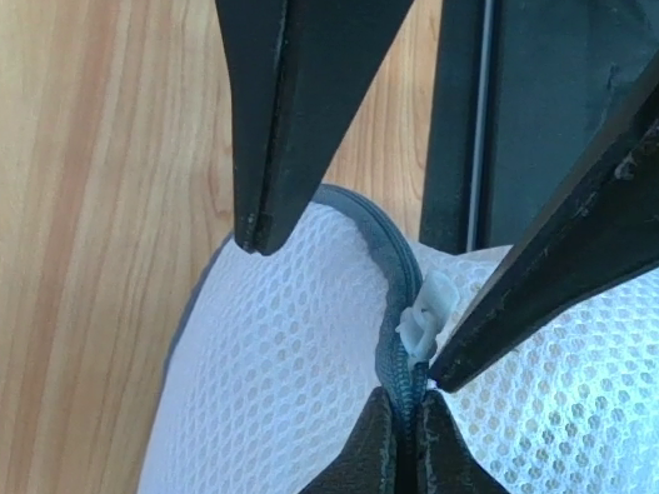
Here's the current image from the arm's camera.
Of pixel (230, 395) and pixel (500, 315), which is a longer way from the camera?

pixel (230, 395)

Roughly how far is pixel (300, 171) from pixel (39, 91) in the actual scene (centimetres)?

19.4

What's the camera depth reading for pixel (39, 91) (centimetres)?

29.4

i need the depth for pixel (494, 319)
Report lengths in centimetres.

11.6

